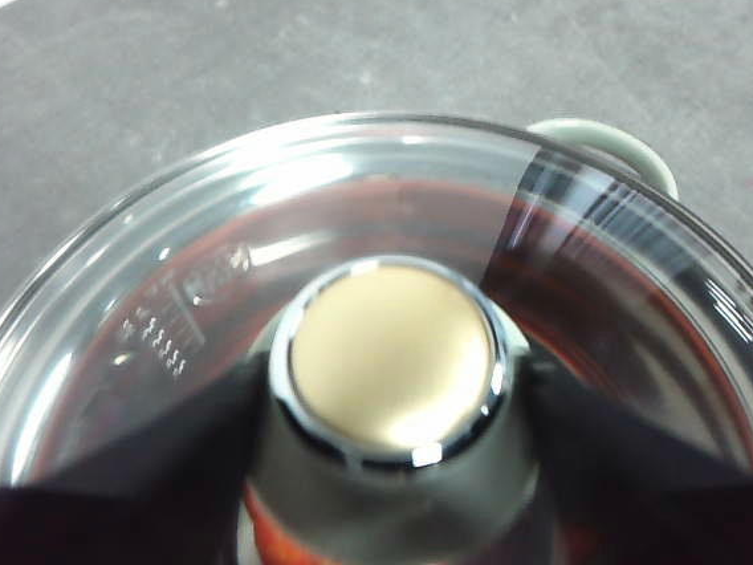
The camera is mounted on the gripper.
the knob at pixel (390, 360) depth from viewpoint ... 117 mm
